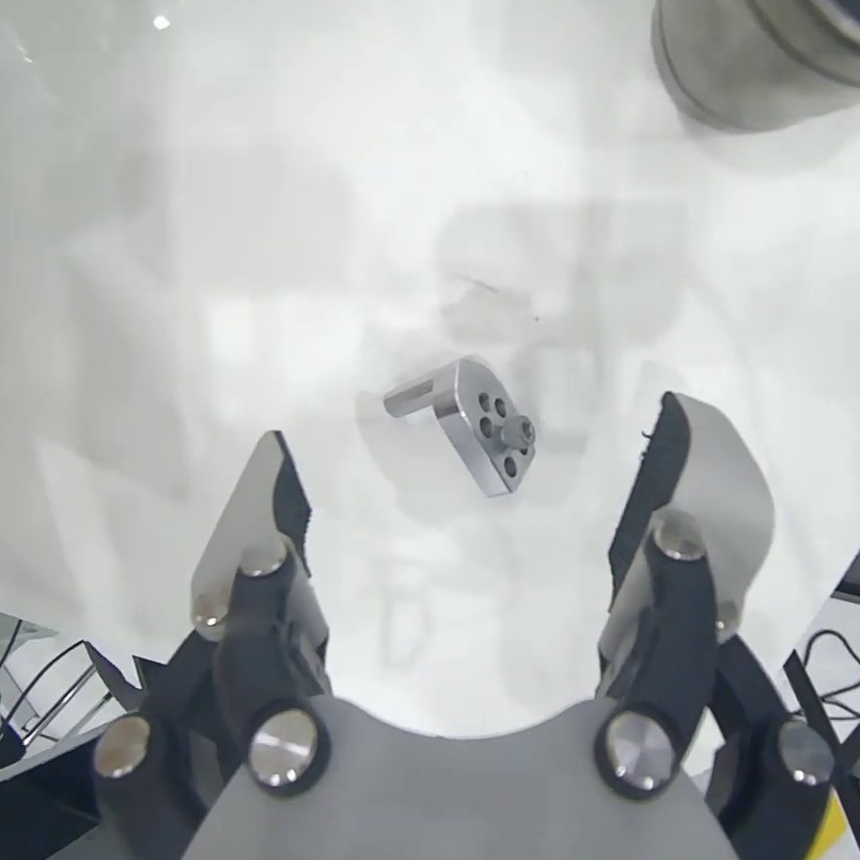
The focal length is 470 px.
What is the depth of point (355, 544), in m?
0.197
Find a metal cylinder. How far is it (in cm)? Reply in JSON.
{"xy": [855, 17], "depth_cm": 5.2}
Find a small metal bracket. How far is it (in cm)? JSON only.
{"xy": [476, 426], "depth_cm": 13.5}
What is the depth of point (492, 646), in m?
0.209
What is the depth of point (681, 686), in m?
0.065
